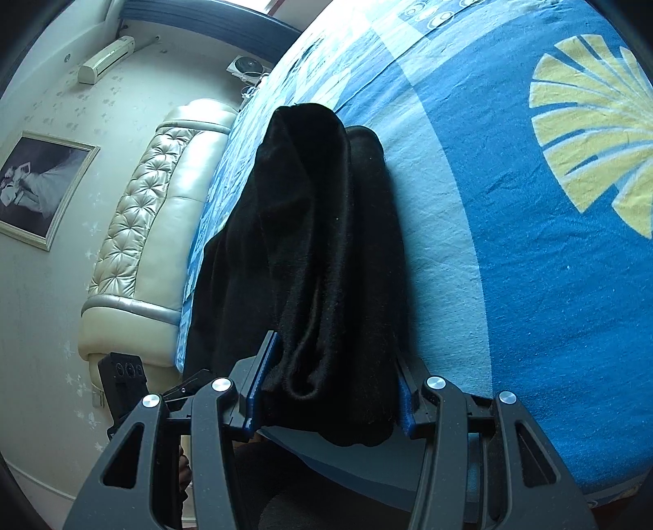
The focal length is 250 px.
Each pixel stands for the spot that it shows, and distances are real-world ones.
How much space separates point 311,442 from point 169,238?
1.248m

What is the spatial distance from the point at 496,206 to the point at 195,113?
1.980m

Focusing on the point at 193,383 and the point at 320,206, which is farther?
the point at 193,383

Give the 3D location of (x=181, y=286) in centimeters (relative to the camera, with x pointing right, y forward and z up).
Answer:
(-70.3, 102.8, -6.4)

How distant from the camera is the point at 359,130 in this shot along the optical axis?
141 millimetres

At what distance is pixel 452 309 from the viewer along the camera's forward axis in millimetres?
96

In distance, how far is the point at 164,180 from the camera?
3.807 feet

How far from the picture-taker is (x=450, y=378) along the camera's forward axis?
3.47 inches

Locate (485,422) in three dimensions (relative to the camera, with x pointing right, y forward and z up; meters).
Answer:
(0.049, 0.056, -0.047)

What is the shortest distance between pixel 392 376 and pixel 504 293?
5.5cm

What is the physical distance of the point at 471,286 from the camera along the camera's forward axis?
0.300ft

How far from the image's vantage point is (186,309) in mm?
868

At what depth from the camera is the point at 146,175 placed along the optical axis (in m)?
1.128

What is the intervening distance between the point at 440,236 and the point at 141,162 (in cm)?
178.2

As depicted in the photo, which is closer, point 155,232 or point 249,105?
point 155,232

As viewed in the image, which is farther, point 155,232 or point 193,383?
point 155,232

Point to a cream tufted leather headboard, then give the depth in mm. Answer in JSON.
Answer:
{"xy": [155, 228], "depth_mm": 1054}

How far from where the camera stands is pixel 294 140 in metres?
0.137
